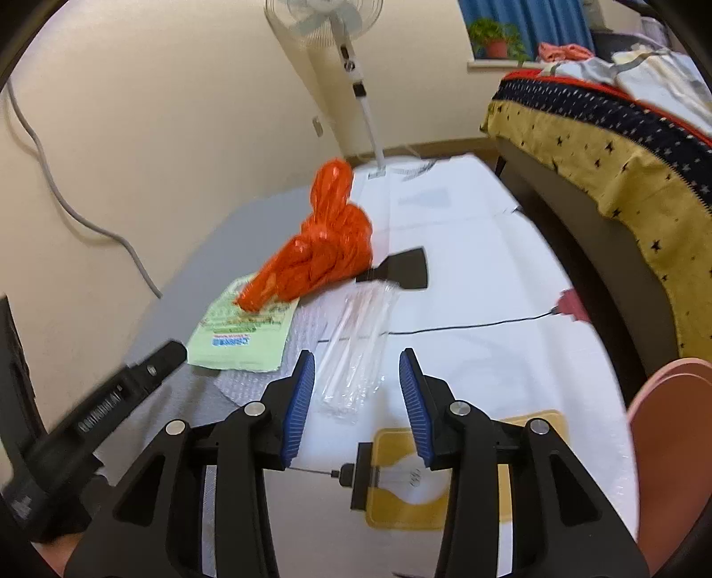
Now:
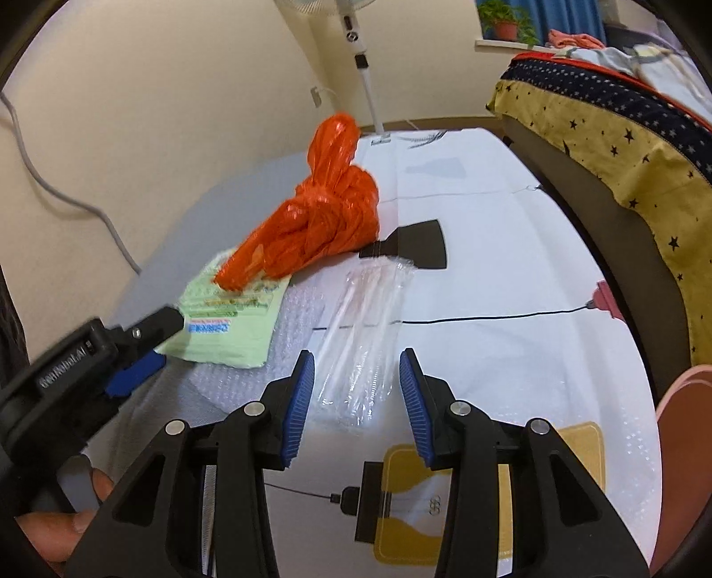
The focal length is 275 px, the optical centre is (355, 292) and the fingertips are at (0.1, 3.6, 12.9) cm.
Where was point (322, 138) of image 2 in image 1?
[322, 182]
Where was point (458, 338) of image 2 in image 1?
[434, 345]
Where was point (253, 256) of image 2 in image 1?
[267, 283]
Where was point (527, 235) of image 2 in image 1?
[501, 255]
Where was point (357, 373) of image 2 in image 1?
[352, 373]
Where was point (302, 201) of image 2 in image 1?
[307, 237]
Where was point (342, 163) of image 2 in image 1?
[339, 203]
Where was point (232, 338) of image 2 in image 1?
[252, 349]
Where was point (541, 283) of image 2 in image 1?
[512, 295]
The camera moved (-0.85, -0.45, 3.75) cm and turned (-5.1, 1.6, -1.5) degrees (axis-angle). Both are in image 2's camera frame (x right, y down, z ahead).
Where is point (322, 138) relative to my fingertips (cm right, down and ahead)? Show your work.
Same point in image 1: (322, 182)
Lens distortion: too large to triangulate
Depth by eye ≈ 17.6 cm
Right of the camera ≈ -2.4 cm
Down from the camera ≈ -11.2 cm
From the fingertips = (right, down, depth) - fingertips = (-2.4, -11.2, 17.6) - (0.1, 3.6, 12.9) = (-2.5, -14.8, 4.7) cm
Would closing now pinch that exact spot? no
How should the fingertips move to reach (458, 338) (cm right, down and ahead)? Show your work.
Same point in image 1: (434, 345)
Lens distortion: too large to triangulate
Depth by eye ≈ 13.6 cm
Right of the camera ≈ 5.4 cm
Down from the camera ≈ 2.4 cm
From the fingertips = (right, down, depth) - fingertips = (5.4, 2.4, 13.6) - (0.1, 3.6, 12.9) = (5.3, -1.2, 0.7) cm
Would closing now pinch that exact spot? no
